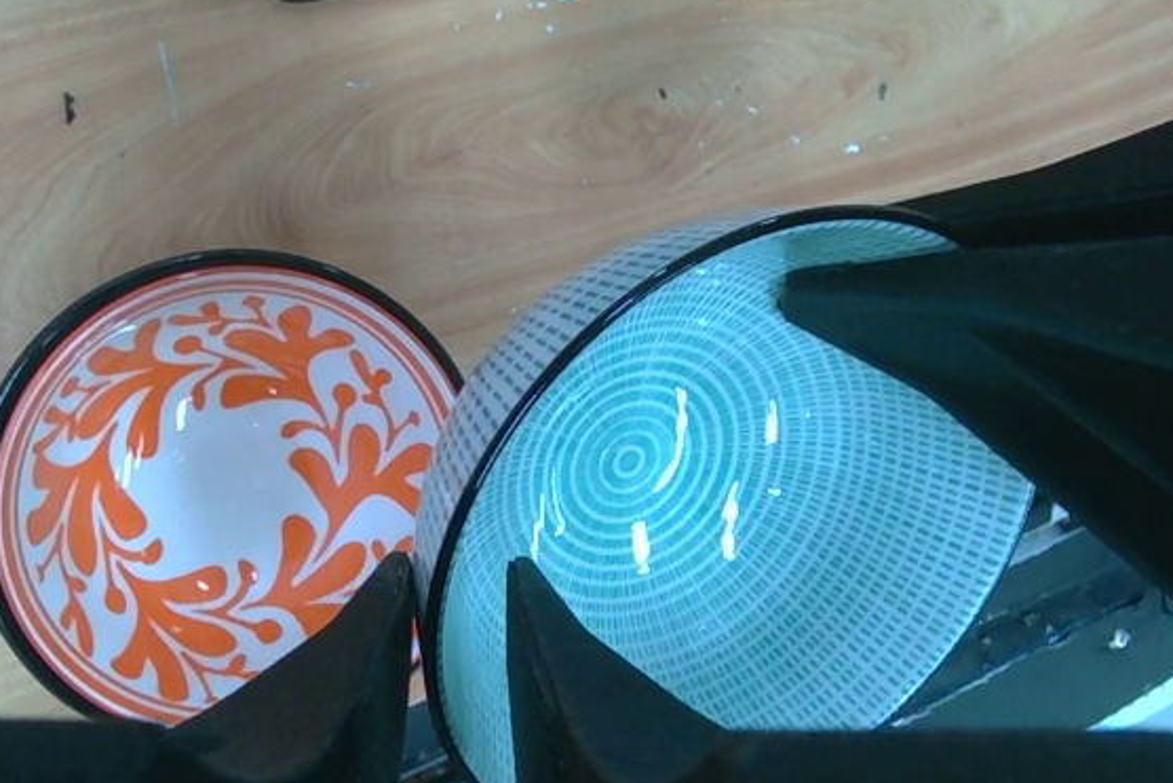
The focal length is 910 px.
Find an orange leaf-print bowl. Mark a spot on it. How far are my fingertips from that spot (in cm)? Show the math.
Where the fingertips would meet: pixel (457, 566), depth ≈ 14.9 cm
Orange leaf-print bowl: pixel (218, 412), depth ≈ 25.3 cm
Ahead = object depth − fingertip depth = 25.3 − 14.9 = 10.4 cm
Right of the fingertips ≈ -6.7 cm
Down from the fingertips ≈ -3.0 cm
Distance = √(ahead² + right² + down²) = √(10.4² + (-6.7)² + (-3.0)²) = 12.7 cm
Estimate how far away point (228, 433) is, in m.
0.26
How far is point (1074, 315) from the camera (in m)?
0.11
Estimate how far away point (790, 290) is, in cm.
15.1
